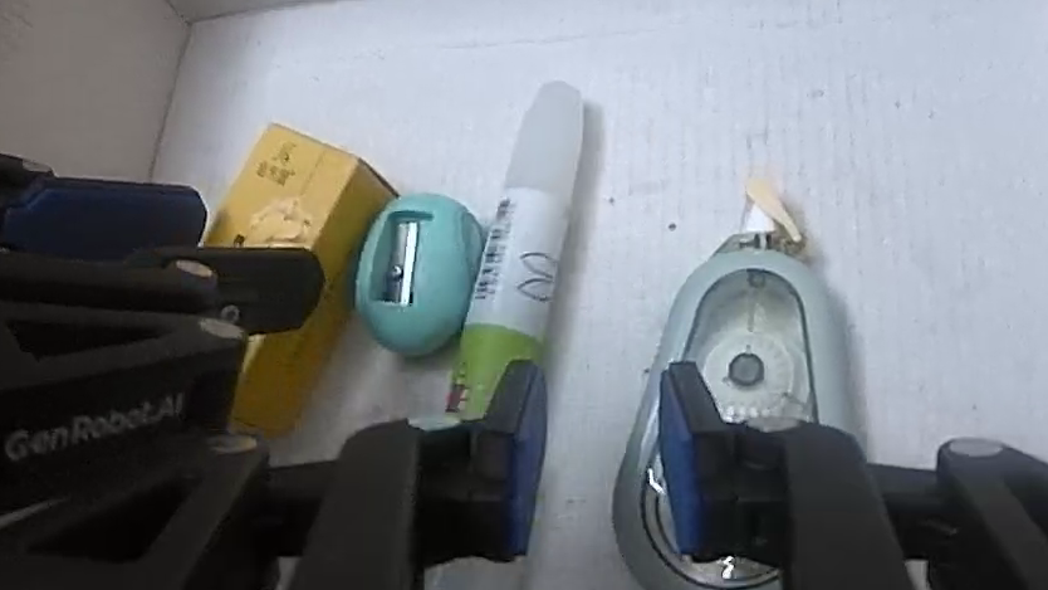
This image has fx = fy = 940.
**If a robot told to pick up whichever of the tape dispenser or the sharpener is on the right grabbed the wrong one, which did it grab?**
The sharpener.

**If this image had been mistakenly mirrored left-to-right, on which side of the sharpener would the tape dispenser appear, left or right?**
Left.

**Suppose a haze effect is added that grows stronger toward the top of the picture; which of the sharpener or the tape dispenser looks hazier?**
The sharpener.

